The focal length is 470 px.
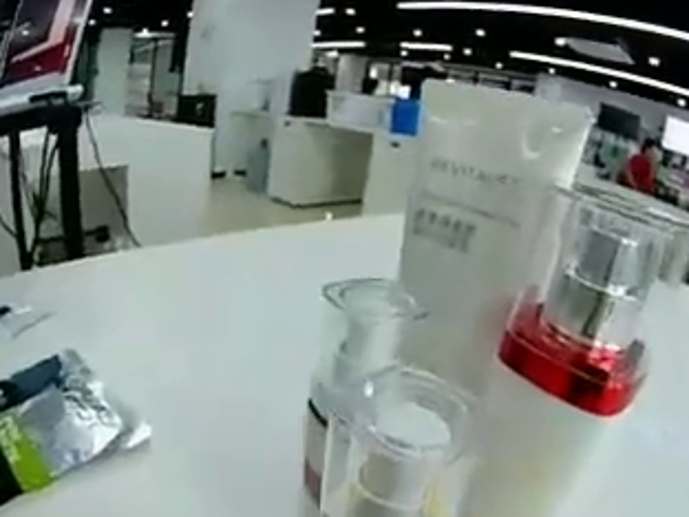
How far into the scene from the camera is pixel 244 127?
4.52 meters

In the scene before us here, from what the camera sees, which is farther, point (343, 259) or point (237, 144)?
point (237, 144)

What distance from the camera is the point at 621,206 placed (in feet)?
0.33

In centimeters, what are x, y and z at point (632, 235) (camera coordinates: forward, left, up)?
(9.5, -6.7, 0.8)

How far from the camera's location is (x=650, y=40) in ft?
13.74

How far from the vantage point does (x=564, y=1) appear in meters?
4.20

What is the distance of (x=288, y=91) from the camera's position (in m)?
4.04

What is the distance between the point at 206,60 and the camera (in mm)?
4484

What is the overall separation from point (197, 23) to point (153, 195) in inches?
143.09

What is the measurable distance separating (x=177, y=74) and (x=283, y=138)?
235.0 cm

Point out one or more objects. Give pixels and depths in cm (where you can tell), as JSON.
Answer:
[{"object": "small clear-capped bottle", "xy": [387, 467]}, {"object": "tall white tube", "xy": [484, 224], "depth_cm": 12.9}]

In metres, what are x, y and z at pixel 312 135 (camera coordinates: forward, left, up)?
(3.719, 0.266, 1.004)

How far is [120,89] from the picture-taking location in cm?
490.5

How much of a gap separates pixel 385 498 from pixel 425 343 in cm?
6.2

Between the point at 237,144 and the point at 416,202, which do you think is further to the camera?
the point at 237,144

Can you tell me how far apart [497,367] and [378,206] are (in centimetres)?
300.8

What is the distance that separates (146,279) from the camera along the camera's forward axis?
424 millimetres

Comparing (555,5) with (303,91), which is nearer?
(303,91)
